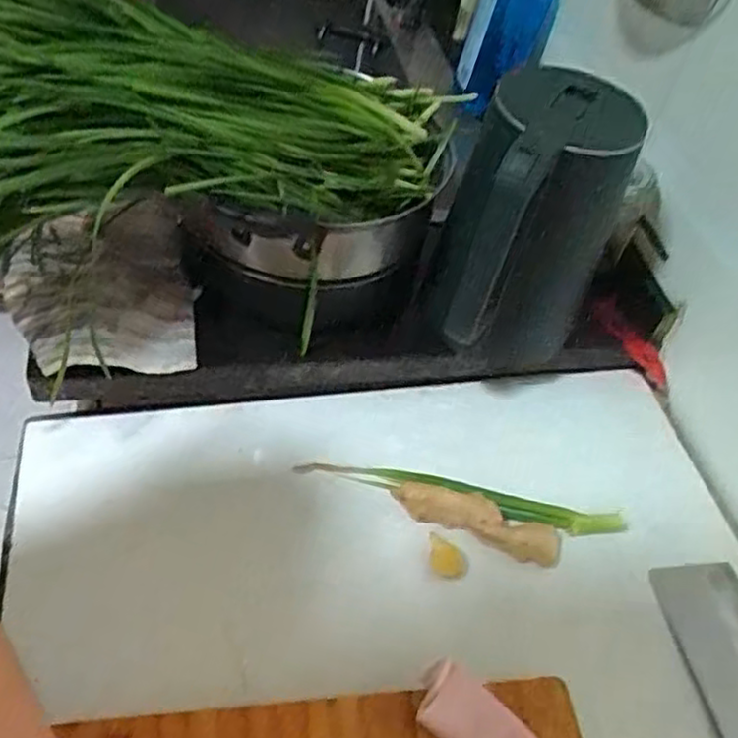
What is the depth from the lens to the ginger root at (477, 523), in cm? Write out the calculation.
Opposite edges: (393, 486), (560, 554)
Actual size parallel to the image plane ≈ 14.9 cm
Size in the image = √((560 − 393)² + (554 − 486)²) = 180 px
Focal length ≈ 720 px
Depth = focal length × actual size / size in the image = 720 × 14.9 / 180 = 59.6 cm
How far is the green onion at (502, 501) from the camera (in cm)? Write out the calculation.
Opposite edges: (306, 463), (625, 531)
Actual size parallel to the image plane ≈ 27.9 cm
Size in the image = √((625 − 306)² + (531 − 463)²) = 326 px
Depth = focal length × actual size / size in the image = 720 × 27.9 / 326 = 61.6 cm
